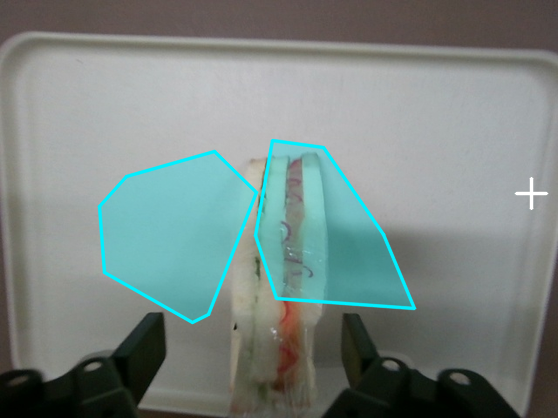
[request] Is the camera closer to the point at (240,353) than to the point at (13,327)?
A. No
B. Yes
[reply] B.
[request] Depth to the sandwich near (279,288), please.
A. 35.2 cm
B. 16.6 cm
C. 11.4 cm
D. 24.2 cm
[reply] B.
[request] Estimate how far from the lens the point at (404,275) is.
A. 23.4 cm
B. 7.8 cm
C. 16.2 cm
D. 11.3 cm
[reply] A.
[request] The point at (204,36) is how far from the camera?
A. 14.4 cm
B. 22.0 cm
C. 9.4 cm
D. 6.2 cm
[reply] B.
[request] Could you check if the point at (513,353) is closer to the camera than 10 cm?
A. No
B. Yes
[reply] A.
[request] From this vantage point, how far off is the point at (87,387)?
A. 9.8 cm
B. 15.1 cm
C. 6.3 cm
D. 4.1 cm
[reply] A.
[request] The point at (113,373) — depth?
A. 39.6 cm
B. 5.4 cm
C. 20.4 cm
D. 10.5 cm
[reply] D.
